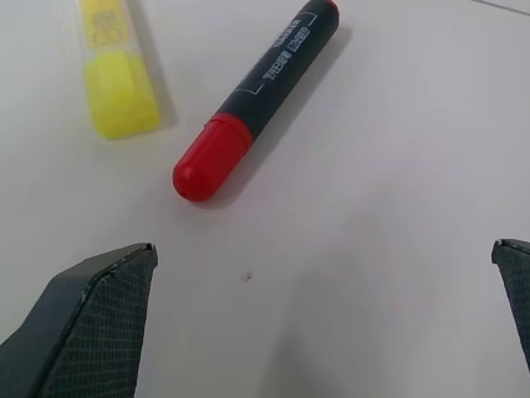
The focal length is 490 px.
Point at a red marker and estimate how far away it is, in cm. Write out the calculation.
Position in the image: (228, 136)
Edge pixels: (239, 85), (274, 111)
Apparent size = √((274 − 239)² + (111 − 85)²) = 44 px
Real size ≈ 1.7 cm
Depth = focal length × real size / apparent size = 490 × 1.7 / 44 = 18.9 cm
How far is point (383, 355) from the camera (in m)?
0.138
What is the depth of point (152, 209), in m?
0.167
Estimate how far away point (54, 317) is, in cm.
6.6
